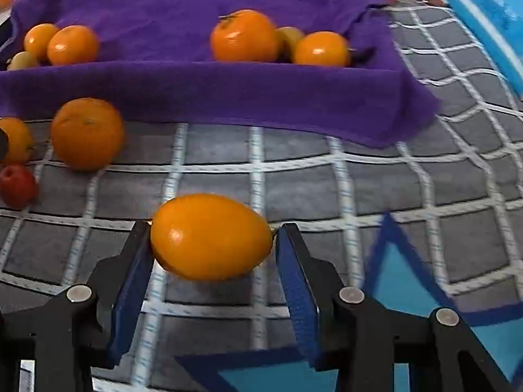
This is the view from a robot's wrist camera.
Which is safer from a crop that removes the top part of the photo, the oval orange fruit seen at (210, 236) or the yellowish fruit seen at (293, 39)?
the oval orange fruit
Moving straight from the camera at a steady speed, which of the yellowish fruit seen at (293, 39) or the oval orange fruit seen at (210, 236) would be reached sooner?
the oval orange fruit
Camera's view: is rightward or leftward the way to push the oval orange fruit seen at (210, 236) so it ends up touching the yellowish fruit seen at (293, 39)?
rightward
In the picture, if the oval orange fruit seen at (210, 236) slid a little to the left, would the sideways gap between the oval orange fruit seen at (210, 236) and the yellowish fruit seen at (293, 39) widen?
yes
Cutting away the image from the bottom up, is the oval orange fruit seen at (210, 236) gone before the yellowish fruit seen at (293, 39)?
yes
